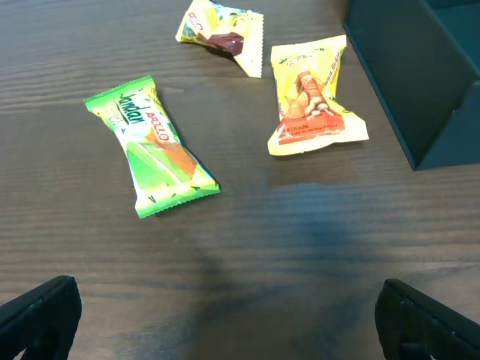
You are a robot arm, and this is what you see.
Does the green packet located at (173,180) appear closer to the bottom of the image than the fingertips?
No.
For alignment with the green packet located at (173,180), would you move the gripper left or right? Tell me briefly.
For the green packet located at (173,180), it's left.
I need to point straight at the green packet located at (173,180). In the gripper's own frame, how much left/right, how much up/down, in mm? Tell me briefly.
Go 33mm to the left and 21mm down.
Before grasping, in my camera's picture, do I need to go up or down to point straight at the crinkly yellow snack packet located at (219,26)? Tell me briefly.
The answer is up.
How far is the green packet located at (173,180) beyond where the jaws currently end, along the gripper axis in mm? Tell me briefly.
I'd say 120mm.
